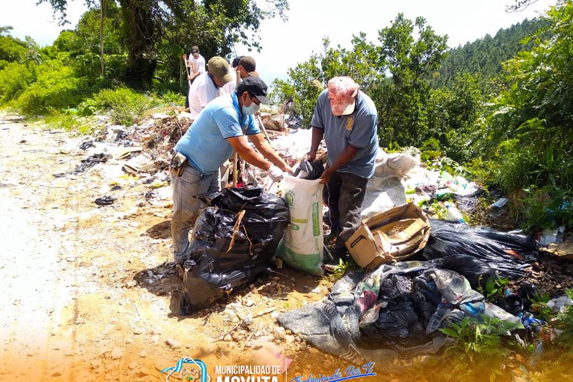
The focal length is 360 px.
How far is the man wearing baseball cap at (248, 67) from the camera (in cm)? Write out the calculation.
Endpoints: (243, 56), (243, 79)
Real size ≈ 27.8 cm
Size in the image = 79 − 56 = 23 px
Depth = focal length × real size ÷ size in the image = 360 × 27.8 ÷ 23 = 435.1 cm
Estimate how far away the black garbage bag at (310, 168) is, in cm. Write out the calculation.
Endpoints: (295, 169), (323, 169)
Real size ≈ 25.0 cm
Size in the image = 323 − 295 = 28 px
Depth = focal length × real size ÷ size in the image = 360 × 25.0 ÷ 28 = 321.4 cm
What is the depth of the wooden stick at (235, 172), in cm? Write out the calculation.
Endpoints: (235, 152), (235, 187)
Real size ≈ 32.4 cm
Size in the image = 187 − 152 = 35 px
Depth = focal length × real size ÷ size in the image = 360 × 32.4 ÷ 35 = 333.3 cm
